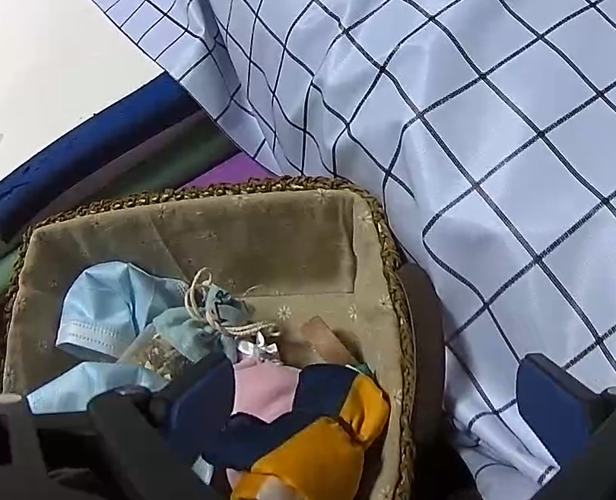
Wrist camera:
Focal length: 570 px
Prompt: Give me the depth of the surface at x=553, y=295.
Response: Roughly 20 cm from the viewpoint.

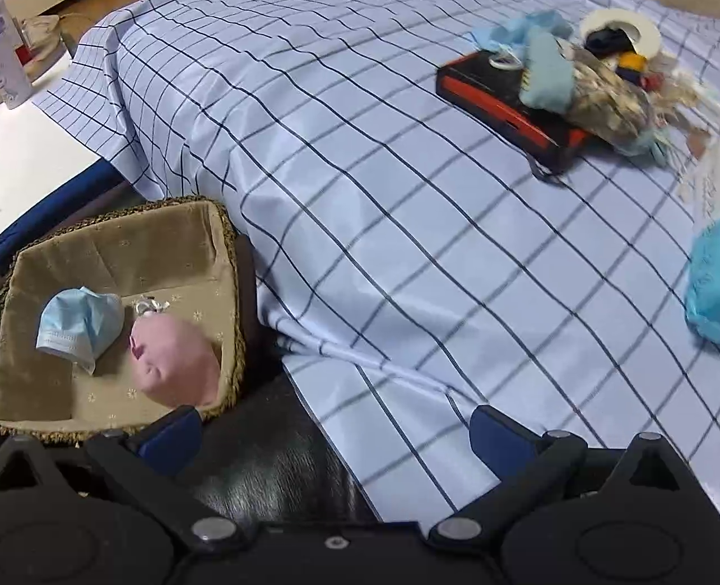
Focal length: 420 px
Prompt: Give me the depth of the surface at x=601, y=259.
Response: Roughly 22 cm from the viewpoint.

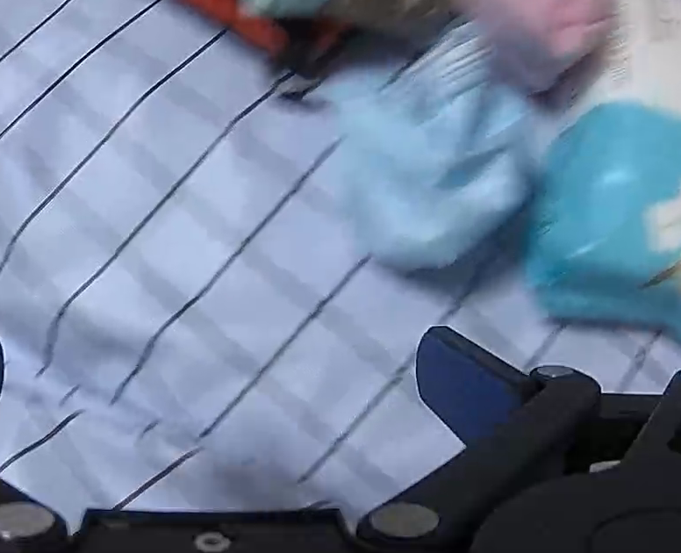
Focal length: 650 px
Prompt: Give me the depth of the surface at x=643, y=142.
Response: Roughly 21 cm from the viewpoint.

